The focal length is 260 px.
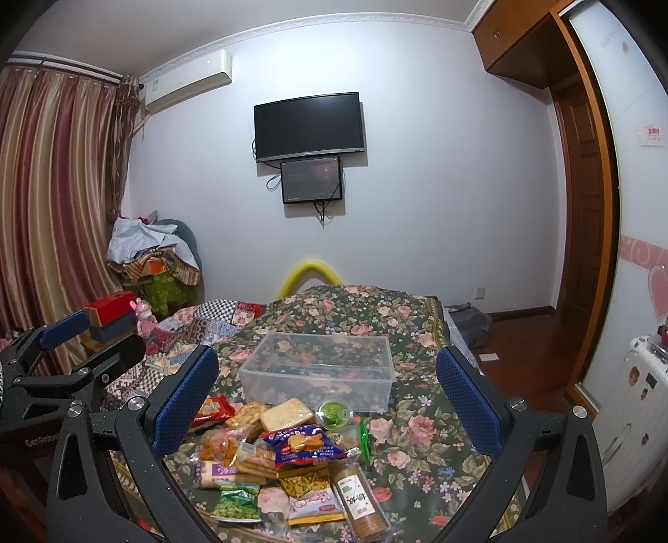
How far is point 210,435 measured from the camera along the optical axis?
0.966 feet

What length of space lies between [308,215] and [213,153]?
89.9 cm

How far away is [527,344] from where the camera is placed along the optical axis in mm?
1395

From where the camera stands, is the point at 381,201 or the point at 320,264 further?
the point at 320,264

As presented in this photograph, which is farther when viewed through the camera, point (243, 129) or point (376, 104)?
point (243, 129)

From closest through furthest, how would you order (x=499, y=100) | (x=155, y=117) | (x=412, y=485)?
(x=412, y=485)
(x=499, y=100)
(x=155, y=117)

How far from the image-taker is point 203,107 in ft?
5.08

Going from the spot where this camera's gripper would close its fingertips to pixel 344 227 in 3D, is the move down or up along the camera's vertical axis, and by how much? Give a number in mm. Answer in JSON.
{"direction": "up", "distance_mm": 370}

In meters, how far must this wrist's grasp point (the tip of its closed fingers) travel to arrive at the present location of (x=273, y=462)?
0.25

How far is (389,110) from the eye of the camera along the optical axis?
1452mm

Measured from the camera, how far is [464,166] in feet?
4.92

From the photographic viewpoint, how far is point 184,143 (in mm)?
1643

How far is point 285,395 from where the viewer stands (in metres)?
0.39

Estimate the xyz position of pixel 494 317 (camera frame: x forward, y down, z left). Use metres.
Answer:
(1.763, 0.326, -1.360)

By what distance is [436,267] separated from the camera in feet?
5.65

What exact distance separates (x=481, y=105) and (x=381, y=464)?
2143 mm

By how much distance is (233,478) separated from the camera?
24.3cm

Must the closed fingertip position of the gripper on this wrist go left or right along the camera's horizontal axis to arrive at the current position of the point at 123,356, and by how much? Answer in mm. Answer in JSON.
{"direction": "left", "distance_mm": 112}

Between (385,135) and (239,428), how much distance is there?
1.75m

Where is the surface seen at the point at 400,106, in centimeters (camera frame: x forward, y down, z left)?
(143.2, -116.5, -50.2)

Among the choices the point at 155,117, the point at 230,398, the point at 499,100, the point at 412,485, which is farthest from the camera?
the point at 155,117

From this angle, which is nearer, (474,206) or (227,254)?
(474,206)

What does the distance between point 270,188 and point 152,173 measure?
1156 mm

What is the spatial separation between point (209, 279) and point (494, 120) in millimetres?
2551

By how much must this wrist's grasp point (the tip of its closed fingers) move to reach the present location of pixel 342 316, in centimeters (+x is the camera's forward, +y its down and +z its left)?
(72.1, 9.2, -5.0)

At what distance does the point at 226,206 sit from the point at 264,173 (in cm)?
37.8

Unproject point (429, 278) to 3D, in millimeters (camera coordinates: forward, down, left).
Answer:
(1751, 9, -739)
